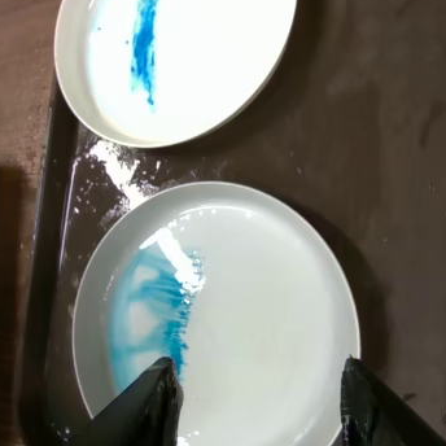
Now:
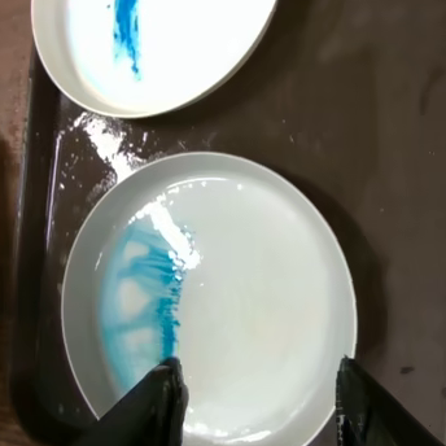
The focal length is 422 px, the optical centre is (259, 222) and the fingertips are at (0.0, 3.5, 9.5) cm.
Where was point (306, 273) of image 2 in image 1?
[311, 299]
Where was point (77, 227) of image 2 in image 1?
[89, 251]
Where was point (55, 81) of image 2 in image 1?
[73, 110]
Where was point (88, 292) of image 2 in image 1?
[99, 314]
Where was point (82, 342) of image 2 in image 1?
[91, 363]
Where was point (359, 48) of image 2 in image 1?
[365, 84]
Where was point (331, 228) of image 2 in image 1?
[335, 256]
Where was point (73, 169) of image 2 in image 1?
[87, 194]
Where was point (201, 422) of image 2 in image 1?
[206, 445]
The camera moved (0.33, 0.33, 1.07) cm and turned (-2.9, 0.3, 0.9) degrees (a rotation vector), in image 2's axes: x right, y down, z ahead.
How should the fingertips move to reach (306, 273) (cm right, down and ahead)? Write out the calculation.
Match in image 1: (311, 299)
Lens distortion: small
Corrected for the turn = (311, 299) rotated by (2.9, -0.3, -0.9) degrees = (309, 276)
Parallax in x = 309 - 306 = 3 px, too small to triangulate
Depth by eye: about 23.6 cm
Right of the camera = (x - centre x) * depth / focal length = (306 - 259) * 23.6 / 422 = 2.6 cm
Down from the camera = (y - centre y) * depth / focal length = (273 - 222) * 23.6 / 422 = 2.9 cm
Offset = (right, down, depth) - fingertips = (2.6, 2.9, 23.6) - (0.0, 3.5, 9.5) = (2.6, -0.6, 14.1) cm
Between the fingers? no
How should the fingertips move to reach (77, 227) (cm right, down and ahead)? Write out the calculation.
Match in image 1: (89, 251)
Lens distortion: small, but the parallax is too slight for a reliable depth
Depth by eye: about 29.4 cm
Right of the camera = (x - centre x) * depth / focal length = (77 - 259) * 29.4 / 422 = -12.7 cm
Down from the camera = (y - centre y) * depth / focal length = (227 - 222) * 29.4 / 422 = 0.3 cm
Offset = (right, down, depth) - fingertips = (-12.7, 0.3, 29.4) - (0.0, 3.5, 9.5) = (-12.7, -3.2, 19.9) cm
Between the fingers? no
